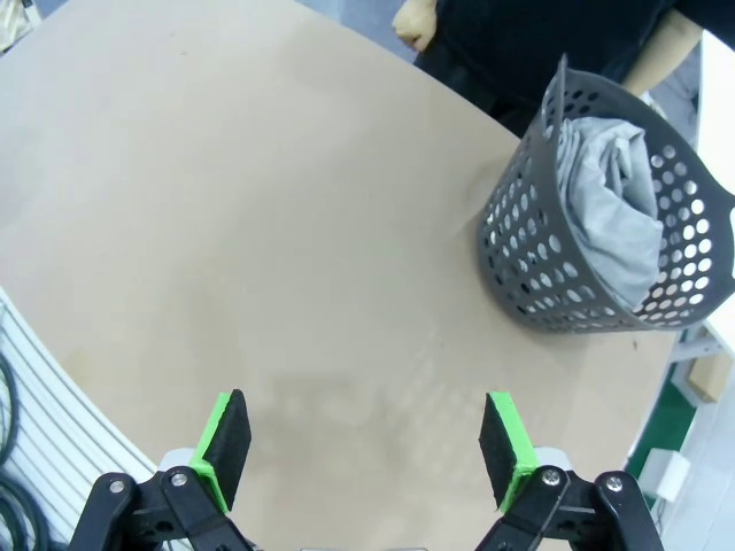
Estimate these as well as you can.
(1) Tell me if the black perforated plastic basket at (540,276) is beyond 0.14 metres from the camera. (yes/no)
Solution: yes
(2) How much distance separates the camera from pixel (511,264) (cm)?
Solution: Estimated at 38.4 centimetres.
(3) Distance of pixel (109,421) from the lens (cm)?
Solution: The depth is 36.4 centimetres.
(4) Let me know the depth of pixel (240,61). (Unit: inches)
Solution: Somewhere near 19.6 inches.
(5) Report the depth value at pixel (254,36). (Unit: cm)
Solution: Approximately 51.2 centimetres.
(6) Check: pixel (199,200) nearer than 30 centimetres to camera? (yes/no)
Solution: no
